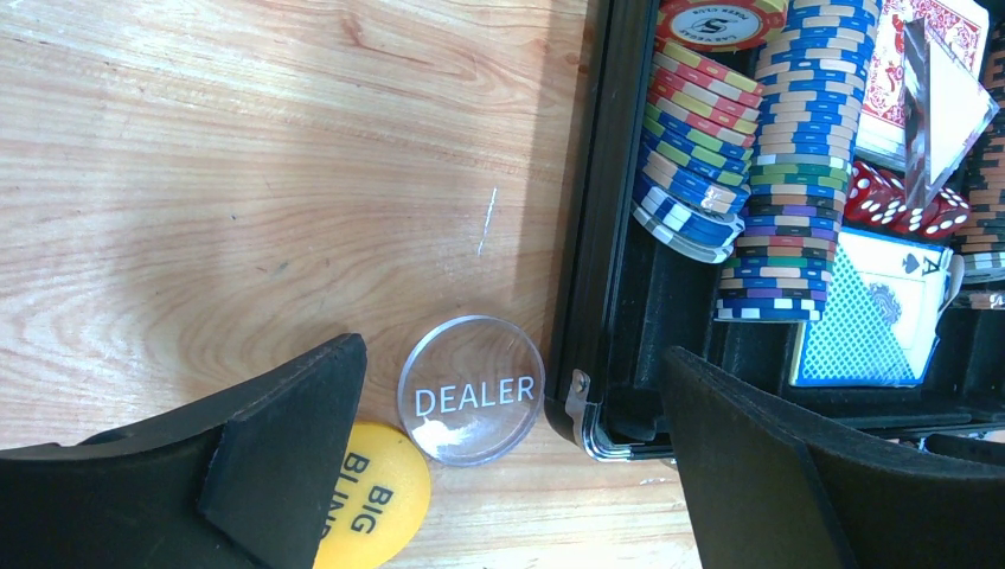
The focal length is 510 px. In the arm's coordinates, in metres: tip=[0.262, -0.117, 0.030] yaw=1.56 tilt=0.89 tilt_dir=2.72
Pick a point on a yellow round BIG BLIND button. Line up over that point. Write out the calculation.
Yellow round BIG BLIND button: pixel (378, 506)
Going straight down, the gripper lands at: (480, 340)
Offset right in the picture ≈ -0.034 m
Offset up in the picture ≈ -0.050 m
Picture right, in the arm's axes = (cos(yaw), sin(yaw)) = (cos(1.56), sin(1.56)) = (0.011, 1.000)
Picture up, in the arm's axes = (-sin(yaw), cos(yaw)) = (-1.000, 0.011)
Move = offset right * picture right + offset up * picture up = -0.034 * (0.011, 1.000) + (-0.050) * (-1.000, 0.011) = (0.050, -0.035) m
Goal = tip + move = (0.262, -0.117) + (0.050, -0.035) = (0.312, -0.152) m
Length of the move = sqrt(0.050^2 + (-0.035)^2) = 0.061 m
Lined up to begin with (within 0.02 m)? 0.061 >= 0.02, so no
